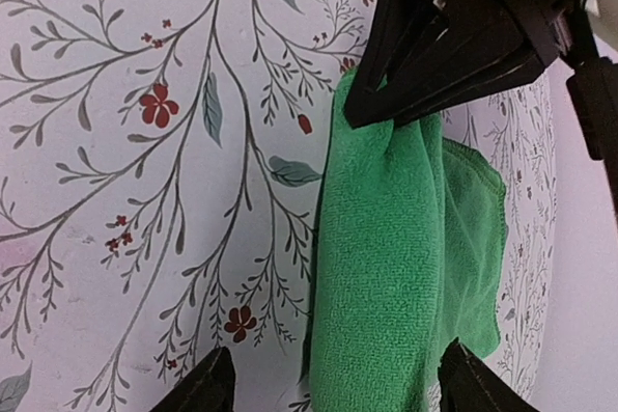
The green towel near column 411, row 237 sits 5.0 cm from the gripper's fingertips.
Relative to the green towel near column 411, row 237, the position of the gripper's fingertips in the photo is lower.
